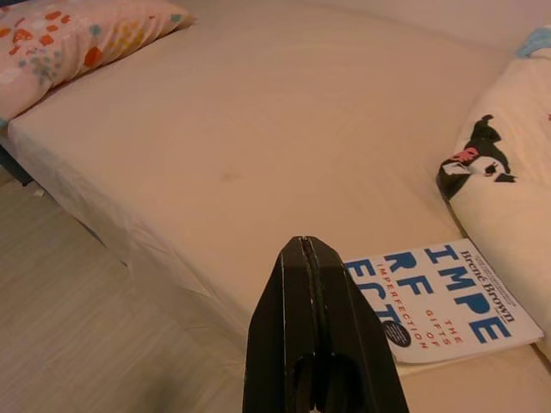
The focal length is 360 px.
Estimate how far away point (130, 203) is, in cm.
52.4
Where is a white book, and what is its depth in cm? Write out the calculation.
Location: (448, 298)
Edge pixels: (434, 246), (455, 358)
Span in pixels = √((455 - 434)² + (358 - 246)²) = 114 px
Physical span ≈ 13.1 cm
Depth = focal length × physical span / span in pixels = 360 × 13.1 / 114 = 41.4 cm
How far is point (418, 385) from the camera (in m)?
0.333
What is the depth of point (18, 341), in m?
0.855
